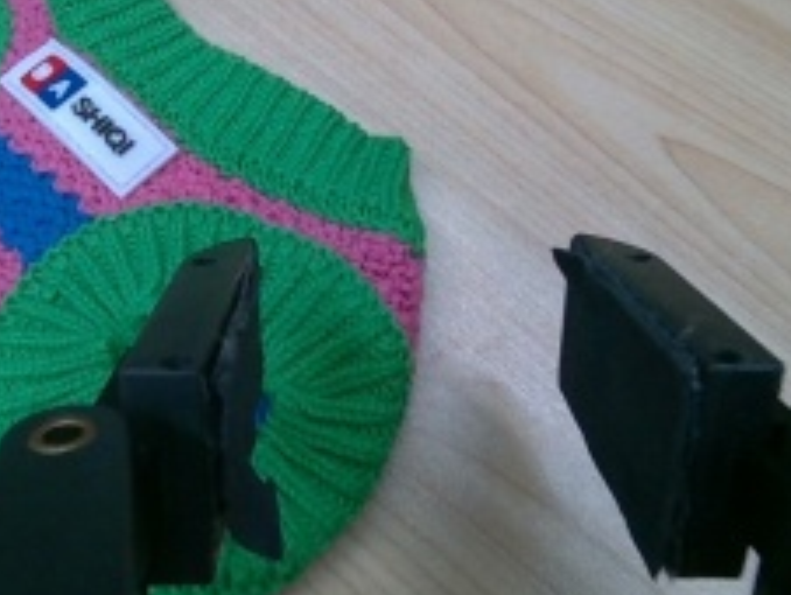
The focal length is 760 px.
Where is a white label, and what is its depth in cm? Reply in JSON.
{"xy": [68, 96], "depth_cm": 14.9}
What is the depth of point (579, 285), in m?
0.094
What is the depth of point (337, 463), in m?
0.121
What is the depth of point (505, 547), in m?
0.118
